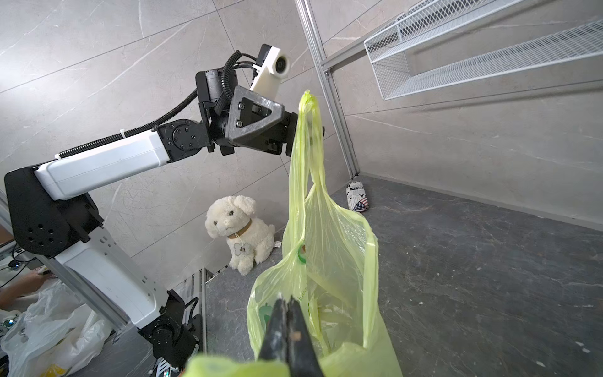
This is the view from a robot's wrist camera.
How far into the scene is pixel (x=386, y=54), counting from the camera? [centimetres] Maybe 45.3 centimetres.
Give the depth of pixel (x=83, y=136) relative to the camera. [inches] That's 23.0 inches.
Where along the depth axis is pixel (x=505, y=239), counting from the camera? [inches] 15.9 inches, roughly.
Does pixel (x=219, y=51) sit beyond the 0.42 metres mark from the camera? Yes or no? Yes.
